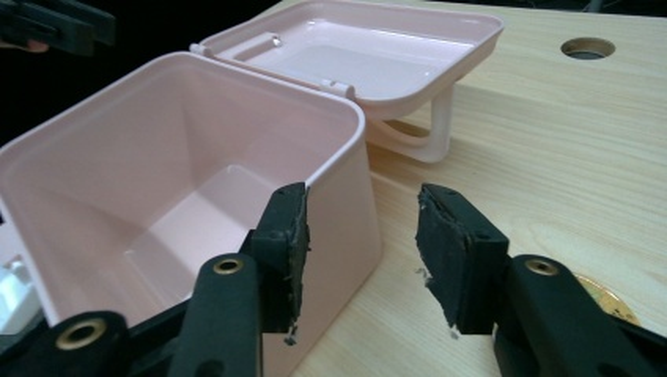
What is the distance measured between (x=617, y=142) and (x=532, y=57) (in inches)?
5.97

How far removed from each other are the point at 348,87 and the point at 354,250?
0.320ft

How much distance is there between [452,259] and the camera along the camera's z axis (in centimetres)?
7.8

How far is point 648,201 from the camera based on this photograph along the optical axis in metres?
0.242

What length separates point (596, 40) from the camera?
0.383 metres

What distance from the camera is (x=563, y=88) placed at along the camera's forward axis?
0.339m

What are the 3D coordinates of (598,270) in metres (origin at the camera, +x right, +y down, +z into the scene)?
(0.171, 0.054, 0.218)

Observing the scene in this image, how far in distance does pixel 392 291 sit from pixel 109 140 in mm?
250

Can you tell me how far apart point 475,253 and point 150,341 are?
65mm

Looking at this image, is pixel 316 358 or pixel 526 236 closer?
pixel 316 358

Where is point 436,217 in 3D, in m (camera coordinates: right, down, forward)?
(0.026, 0.007, 0.086)

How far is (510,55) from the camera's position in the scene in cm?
39.6

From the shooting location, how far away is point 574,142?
11.49 inches

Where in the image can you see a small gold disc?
(603, 292)

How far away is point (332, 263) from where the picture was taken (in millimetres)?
195

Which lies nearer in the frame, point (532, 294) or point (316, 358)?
point (532, 294)

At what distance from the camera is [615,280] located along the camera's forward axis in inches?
8.36

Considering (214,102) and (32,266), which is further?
(214,102)
